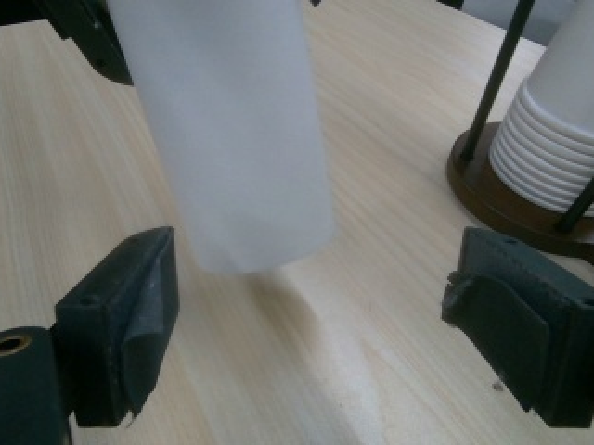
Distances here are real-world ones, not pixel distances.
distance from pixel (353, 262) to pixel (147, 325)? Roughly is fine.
I get 5 inches.
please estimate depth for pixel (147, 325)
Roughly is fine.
Its depth is about 3 inches.
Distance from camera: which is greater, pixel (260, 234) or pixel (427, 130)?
Pixel (427, 130) is the more distant one.
